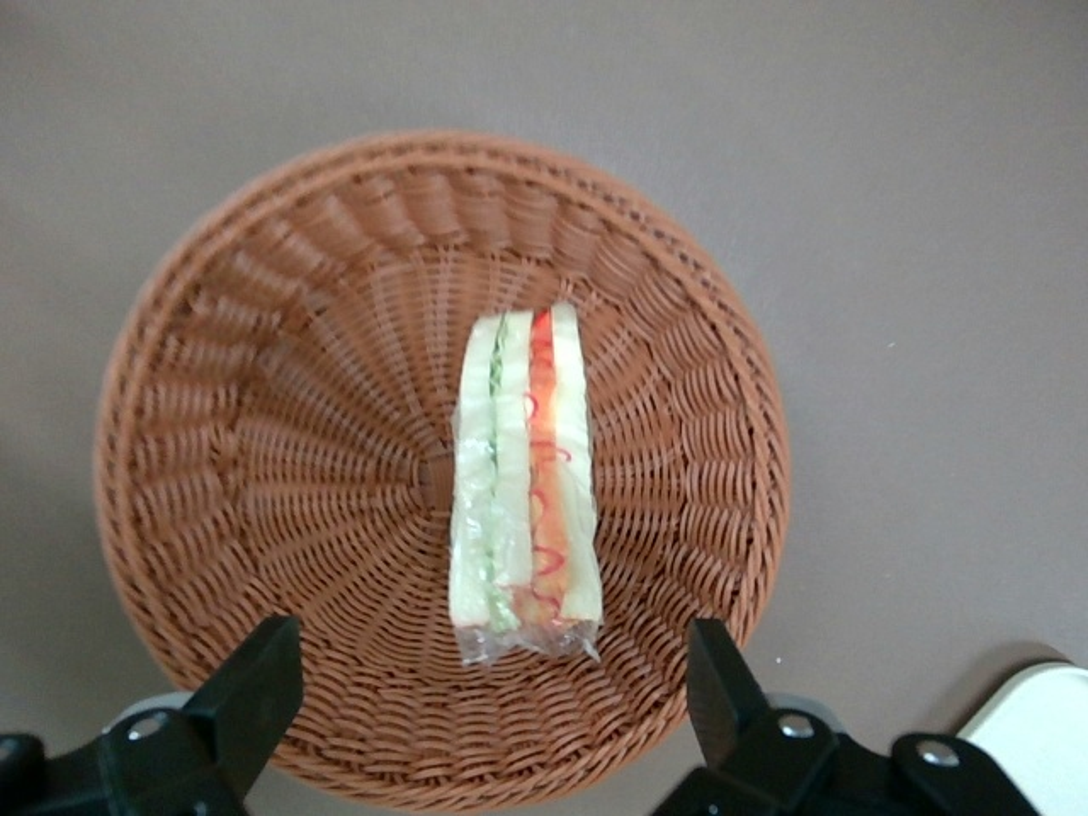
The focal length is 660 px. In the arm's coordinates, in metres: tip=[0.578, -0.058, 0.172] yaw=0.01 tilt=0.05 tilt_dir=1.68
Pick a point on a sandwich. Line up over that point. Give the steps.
Sandwich: at (524, 485)
Where the gripper would land: (516, 527)
Error right in the picture ~ 0.003 m
Error up in the picture ~ 0.016 m
Picture right, in the arm's axes = (cos(yaw), sin(yaw)) = (cos(0.01), sin(0.01)) = (1.000, 0.010)
Picture up, in the arm's axes = (-sin(yaw), cos(yaw)) = (-0.010, 1.000)
Move = error right * picture right + error up * picture up = 0.003 * (1.000, 0.010) + 0.016 * (-0.010, 1.000) = (0.003, 0.016) m
Goal = tip + move = (0.578, -0.058) + (0.003, 0.016) = (0.581, -0.042) m
Length of the move = sqrt(0.003**2 + 0.016**2) = 0.016 m
Lined up before the move (within 0.02 m)? 0.016 < 0.02, so yes
